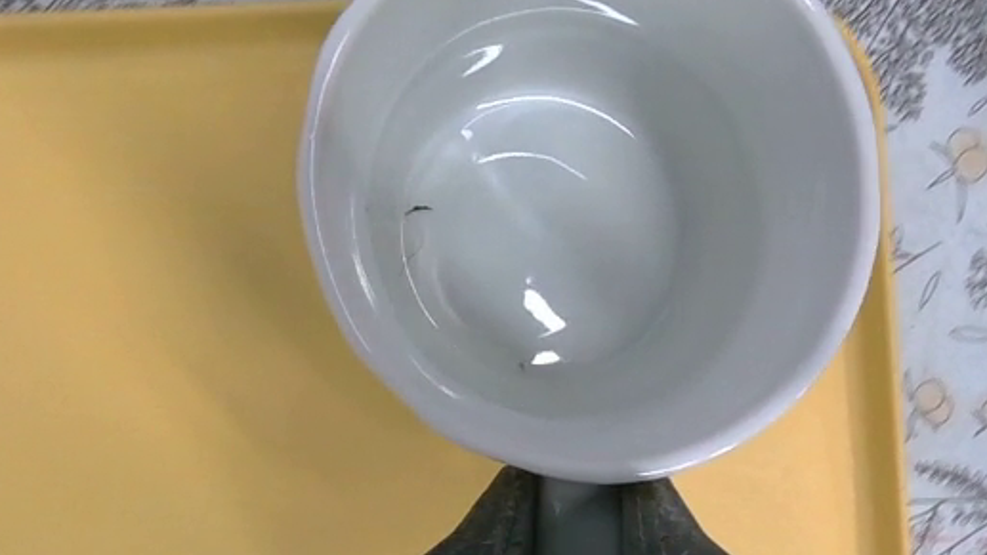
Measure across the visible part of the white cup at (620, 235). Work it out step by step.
Physical size ≈ 8.6 cm
Endpoints: (380, 376), (863, 94)
Size in pixels = √((863 − 380)² + (376 − 94)²) = 559 px
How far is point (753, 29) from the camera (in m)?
0.134
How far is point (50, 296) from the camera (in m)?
0.192
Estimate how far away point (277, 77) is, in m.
0.195
